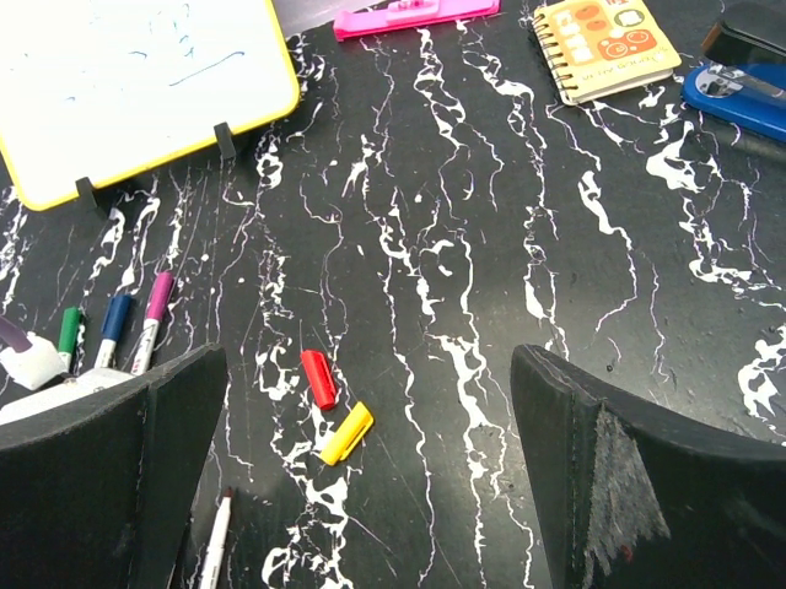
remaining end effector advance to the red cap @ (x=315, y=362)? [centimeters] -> About 9.3 cm, forward only.
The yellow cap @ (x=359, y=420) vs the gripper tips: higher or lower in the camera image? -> In the camera image, the yellow cap @ (x=359, y=420) appears lower than the gripper tips.
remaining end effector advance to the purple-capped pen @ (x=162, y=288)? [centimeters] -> About 18.0 cm, forward only.
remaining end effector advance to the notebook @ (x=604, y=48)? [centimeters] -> About 29.2 cm, forward only.
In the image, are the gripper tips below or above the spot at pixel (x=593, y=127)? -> The gripper tips appear below the spot at pixel (x=593, y=127) in the image.
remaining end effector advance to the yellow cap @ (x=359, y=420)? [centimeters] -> About 5.1 cm, forward only.
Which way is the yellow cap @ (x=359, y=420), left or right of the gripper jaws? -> That's left.
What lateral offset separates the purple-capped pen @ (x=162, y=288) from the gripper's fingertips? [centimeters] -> 18.0 cm left.
